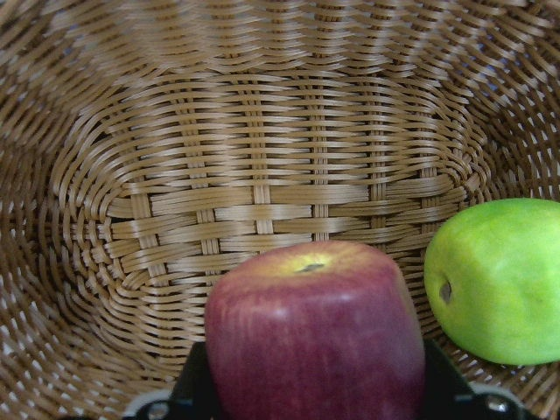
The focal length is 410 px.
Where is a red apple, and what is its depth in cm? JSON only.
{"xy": [315, 342], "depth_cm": 12.5}
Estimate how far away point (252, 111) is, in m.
0.22
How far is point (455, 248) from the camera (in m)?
0.20
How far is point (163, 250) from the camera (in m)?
0.21
